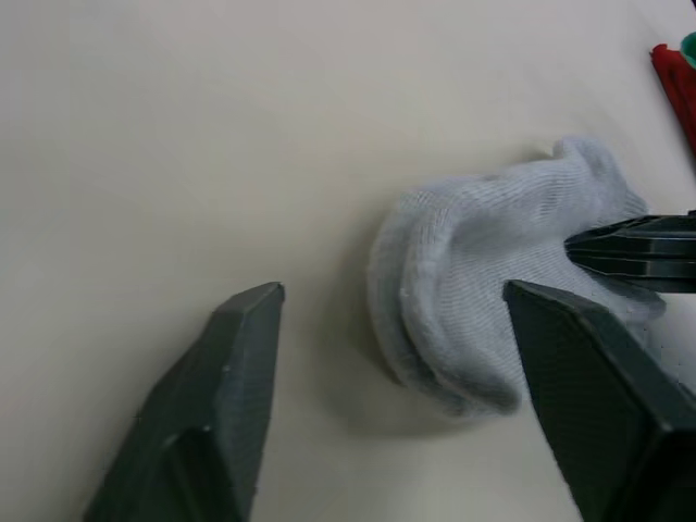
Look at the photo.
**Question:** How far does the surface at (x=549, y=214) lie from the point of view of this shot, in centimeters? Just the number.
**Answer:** 15.3

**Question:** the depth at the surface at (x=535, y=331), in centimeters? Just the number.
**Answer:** 8.7

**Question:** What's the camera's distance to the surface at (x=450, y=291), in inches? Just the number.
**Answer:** 4.5

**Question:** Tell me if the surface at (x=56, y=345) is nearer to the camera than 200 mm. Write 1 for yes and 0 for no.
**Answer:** 1

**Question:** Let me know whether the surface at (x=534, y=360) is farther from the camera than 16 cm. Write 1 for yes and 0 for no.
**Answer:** 0

